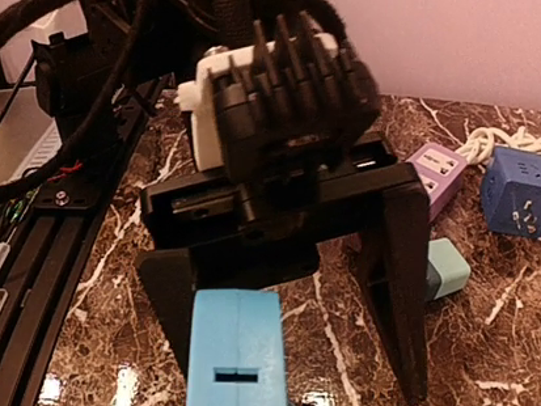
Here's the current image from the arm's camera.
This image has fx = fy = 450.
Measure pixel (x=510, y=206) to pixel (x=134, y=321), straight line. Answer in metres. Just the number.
0.330
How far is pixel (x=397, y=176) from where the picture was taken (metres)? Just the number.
0.157
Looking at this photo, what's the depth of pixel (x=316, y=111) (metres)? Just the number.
0.089
